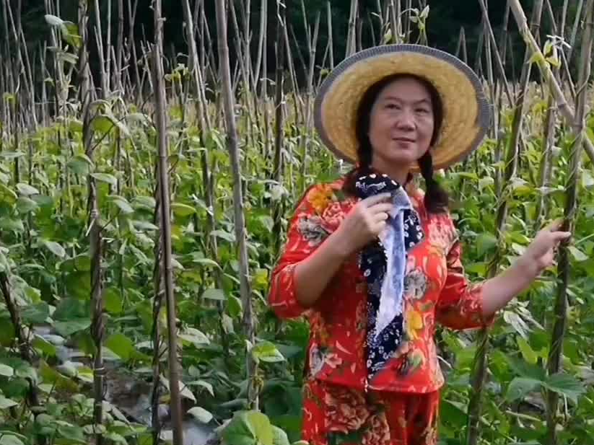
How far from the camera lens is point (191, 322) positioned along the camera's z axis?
336cm

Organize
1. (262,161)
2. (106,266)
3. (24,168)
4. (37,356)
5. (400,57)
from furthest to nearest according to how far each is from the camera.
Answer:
(24,168), (262,161), (106,266), (37,356), (400,57)

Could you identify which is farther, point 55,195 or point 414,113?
point 55,195

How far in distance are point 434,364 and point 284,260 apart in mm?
328

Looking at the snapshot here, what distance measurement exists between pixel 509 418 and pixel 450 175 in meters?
1.73

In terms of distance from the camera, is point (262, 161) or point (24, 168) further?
point (24, 168)

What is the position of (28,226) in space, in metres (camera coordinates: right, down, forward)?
(-0.88, 0.01, 3.81)

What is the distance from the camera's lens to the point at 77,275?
261 centimetres

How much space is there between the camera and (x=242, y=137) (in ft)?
18.1

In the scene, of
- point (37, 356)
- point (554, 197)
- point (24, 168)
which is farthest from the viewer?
point (24, 168)

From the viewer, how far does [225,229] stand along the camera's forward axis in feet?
12.2

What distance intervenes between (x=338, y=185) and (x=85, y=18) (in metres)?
0.62

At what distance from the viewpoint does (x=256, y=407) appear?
6.77 ft

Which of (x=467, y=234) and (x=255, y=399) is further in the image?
(x=467, y=234)

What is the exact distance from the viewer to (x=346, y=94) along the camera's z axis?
2.03 metres

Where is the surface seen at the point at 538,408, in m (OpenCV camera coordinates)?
(0.73, 0.57, 3.49)

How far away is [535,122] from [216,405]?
4336 mm

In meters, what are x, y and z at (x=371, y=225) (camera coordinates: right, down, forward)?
(0.11, 0.00, 1.75)

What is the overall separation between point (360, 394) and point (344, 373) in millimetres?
47

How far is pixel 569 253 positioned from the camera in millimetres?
2160

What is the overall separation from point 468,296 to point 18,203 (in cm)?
95

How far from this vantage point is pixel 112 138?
13.4ft

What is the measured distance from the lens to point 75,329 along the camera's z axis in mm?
2252
